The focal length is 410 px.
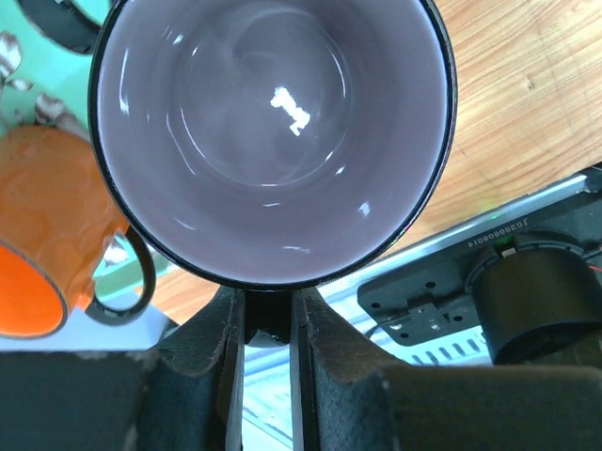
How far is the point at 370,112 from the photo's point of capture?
113 mm

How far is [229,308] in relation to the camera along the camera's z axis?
101 millimetres

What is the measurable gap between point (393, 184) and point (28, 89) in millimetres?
205

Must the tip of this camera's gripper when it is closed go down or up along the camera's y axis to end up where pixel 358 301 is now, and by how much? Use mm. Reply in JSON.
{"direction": "down", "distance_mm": 35}

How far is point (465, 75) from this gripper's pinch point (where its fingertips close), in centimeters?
13.0

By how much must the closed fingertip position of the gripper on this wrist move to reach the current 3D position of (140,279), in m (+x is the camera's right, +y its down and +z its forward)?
(-0.102, 0.019, 0.132)

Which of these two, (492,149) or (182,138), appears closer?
(182,138)

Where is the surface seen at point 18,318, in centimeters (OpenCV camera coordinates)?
(-15.4, 5.0, 21.0)

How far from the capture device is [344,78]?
11.3cm

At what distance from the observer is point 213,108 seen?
0.373 ft

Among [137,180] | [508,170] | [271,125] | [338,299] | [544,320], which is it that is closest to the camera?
[137,180]

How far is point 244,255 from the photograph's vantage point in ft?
0.343

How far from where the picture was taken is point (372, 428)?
0.132 ft

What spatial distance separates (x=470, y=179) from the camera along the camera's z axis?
22.7 centimetres

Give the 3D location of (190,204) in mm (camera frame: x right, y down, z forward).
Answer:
(-29, -6, 107)

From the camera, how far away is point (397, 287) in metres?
0.278

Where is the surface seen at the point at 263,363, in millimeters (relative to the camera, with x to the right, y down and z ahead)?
(-33, 123, 359)

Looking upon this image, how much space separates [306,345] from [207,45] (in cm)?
8.0

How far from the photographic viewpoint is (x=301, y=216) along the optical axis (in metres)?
0.114

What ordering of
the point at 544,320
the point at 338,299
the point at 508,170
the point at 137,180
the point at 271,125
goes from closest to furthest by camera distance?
the point at 137,180
the point at 271,125
the point at 544,320
the point at 508,170
the point at 338,299

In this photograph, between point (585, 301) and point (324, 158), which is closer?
point (324, 158)

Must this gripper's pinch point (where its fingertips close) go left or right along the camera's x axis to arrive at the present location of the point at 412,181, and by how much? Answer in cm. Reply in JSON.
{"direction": "right", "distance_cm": 3.8}

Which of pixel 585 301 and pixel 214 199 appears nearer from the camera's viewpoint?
pixel 214 199

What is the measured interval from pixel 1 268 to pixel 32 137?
0.076m

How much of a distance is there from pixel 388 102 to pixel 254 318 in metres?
0.069

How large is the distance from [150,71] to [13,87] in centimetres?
16.4

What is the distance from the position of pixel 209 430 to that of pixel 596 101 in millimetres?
220
